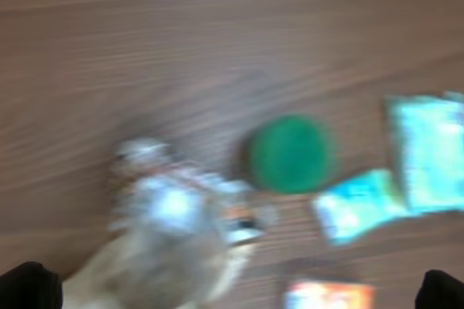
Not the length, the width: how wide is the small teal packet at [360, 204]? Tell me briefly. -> Probably around 5.1 centimetres.
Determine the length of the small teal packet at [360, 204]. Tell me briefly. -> Maybe 8.1 centimetres.
